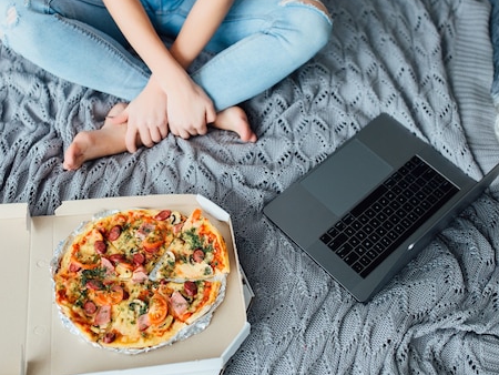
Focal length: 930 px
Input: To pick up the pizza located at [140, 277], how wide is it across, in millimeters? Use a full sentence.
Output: Measured across, the pizza located at [140, 277] comes to 313 millimeters.
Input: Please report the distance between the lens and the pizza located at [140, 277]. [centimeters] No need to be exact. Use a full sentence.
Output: From where the picture was taken, the pizza located at [140, 277] is about 163 centimeters away.
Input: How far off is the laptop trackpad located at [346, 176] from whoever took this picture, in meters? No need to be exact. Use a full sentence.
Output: In camera coordinates, the laptop trackpad located at [346, 176] has a depth of 1.83 meters.
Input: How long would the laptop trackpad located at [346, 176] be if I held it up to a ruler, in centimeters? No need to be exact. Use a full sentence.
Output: Judging from the image, the laptop trackpad located at [346, 176] is about 15 centimeters long.
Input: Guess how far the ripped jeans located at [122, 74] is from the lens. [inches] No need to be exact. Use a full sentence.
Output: The ripped jeans located at [122, 74] has a depth from the camera of 75 inches.
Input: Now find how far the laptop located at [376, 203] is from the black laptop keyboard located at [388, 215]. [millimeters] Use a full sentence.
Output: A string stretched from the black laptop keyboard located at [388, 215] to the laptop located at [376, 203] would measure 34 millimeters.
